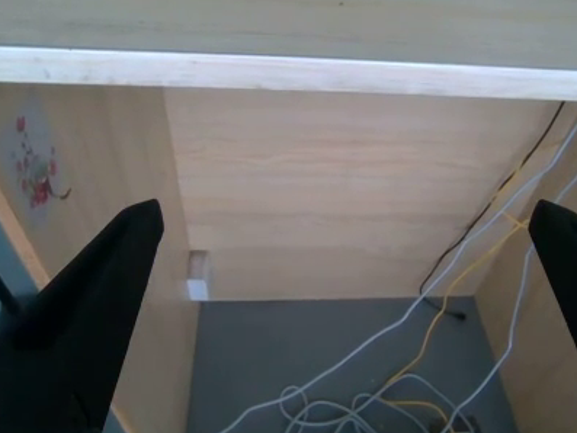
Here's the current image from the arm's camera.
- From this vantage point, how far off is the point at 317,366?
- Depth: 111.9 cm.
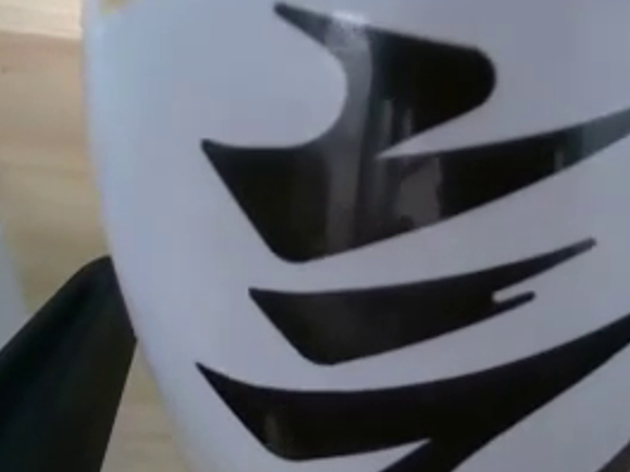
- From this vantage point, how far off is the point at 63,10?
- Depth: 48.5 cm.
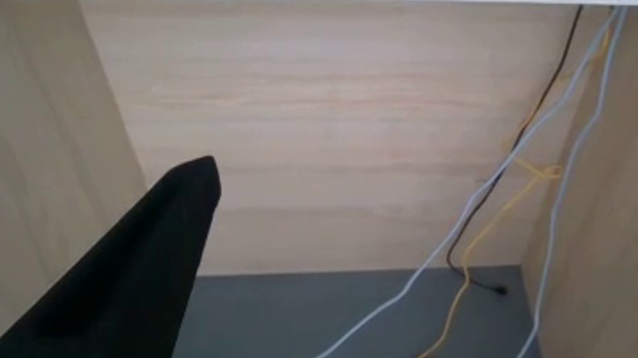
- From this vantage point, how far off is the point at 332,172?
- Depth: 105.4 cm.
